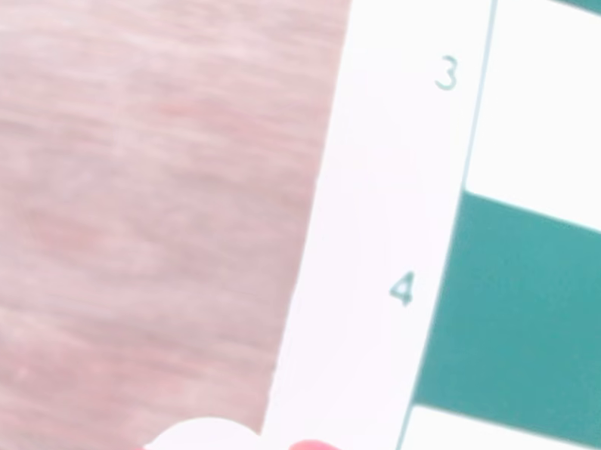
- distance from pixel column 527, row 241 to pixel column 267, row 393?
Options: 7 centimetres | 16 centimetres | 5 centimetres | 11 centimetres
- 5 centimetres
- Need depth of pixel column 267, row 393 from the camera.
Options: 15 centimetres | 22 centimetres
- 15 centimetres
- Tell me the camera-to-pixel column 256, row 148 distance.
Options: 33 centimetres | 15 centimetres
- 15 centimetres
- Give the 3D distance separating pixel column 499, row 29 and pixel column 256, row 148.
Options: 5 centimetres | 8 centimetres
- 5 centimetres
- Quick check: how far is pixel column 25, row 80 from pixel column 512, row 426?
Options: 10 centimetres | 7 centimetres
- 10 centimetres
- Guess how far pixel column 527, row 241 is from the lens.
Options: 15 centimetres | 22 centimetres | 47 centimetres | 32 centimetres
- 15 centimetres
